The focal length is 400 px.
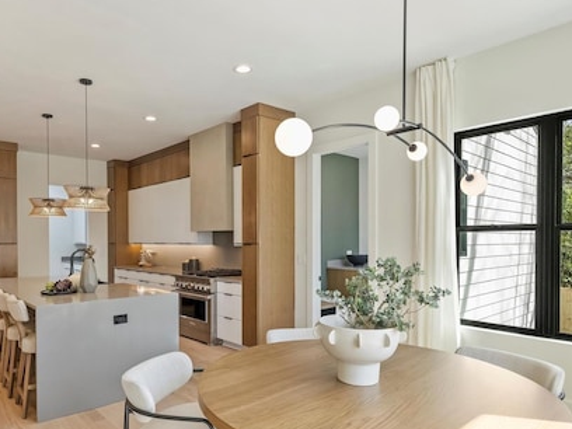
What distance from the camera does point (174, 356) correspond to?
1.99 m

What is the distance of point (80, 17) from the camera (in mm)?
2688

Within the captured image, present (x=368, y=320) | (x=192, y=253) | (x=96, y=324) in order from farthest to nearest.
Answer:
(x=192, y=253)
(x=96, y=324)
(x=368, y=320)

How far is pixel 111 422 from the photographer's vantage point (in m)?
2.79

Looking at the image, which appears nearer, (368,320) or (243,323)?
(368,320)

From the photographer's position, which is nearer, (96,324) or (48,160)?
(96,324)

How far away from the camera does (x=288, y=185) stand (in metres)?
4.77

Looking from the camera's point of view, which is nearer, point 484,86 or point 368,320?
point 368,320

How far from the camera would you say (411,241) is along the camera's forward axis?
12.4ft

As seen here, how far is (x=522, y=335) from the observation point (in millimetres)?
3215

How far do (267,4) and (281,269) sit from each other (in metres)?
2.78

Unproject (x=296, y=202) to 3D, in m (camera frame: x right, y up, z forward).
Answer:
(0.10, 0.13, 4.83)

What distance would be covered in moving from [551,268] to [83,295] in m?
3.90

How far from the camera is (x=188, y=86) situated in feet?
13.0

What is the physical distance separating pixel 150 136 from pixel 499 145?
4.45 m

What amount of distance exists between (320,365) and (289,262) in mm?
2975

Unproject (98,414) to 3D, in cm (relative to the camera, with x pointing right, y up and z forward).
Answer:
(-149, -159, 293)

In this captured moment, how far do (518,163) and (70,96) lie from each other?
14.0 ft

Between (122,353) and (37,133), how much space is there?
386 cm

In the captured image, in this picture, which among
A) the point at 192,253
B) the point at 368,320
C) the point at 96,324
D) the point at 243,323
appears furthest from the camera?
the point at 192,253

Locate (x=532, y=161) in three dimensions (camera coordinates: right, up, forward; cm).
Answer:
(192, 40, 336)

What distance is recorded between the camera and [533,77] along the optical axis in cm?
324

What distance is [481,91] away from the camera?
350 cm
